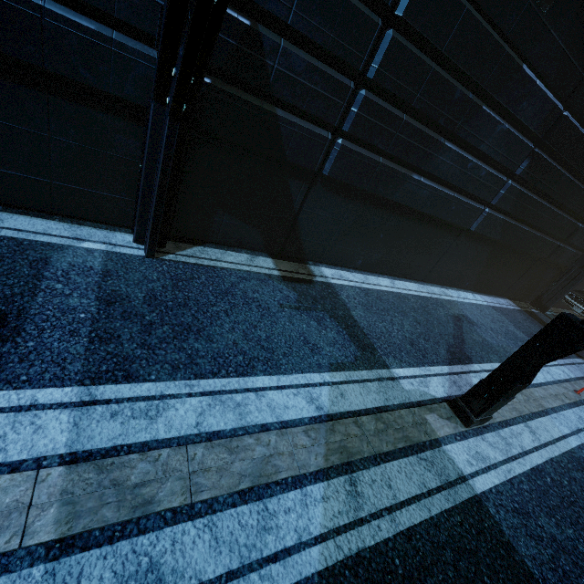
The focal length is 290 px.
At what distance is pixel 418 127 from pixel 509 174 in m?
4.35

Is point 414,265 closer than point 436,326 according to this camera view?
No

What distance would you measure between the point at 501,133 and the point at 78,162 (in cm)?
940

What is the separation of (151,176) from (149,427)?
3991mm

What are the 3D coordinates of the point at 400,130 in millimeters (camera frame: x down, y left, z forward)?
(-3523, -2352, 6352)

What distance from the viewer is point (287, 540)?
114 inches

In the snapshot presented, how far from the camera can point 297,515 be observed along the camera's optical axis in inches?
123

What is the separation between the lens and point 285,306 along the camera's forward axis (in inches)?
239

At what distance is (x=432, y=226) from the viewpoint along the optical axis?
9039 millimetres

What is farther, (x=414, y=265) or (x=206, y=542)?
(x=414, y=265)

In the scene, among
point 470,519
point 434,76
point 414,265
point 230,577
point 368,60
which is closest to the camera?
point 230,577

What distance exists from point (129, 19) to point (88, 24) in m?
0.52

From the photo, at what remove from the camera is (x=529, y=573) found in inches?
144

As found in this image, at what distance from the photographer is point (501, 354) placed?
8.58 metres

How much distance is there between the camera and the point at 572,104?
782 centimetres

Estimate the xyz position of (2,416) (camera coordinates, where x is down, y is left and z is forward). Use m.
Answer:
(1.18, 2.74, 2.76)

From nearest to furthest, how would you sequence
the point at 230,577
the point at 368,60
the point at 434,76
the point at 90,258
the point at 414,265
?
1. the point at 230,577
2. the point at 90,258
3. the point at 368,60
4. the point at 434,76
5. the point at 414,265

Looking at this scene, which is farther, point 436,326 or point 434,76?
point 436,326

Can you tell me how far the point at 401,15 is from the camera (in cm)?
500

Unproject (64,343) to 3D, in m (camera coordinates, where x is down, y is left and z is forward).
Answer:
(0.63, 2.77, 3.55)

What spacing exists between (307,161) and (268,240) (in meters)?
2.08

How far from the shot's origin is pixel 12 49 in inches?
148

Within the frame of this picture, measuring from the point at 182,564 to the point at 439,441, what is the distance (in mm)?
4130
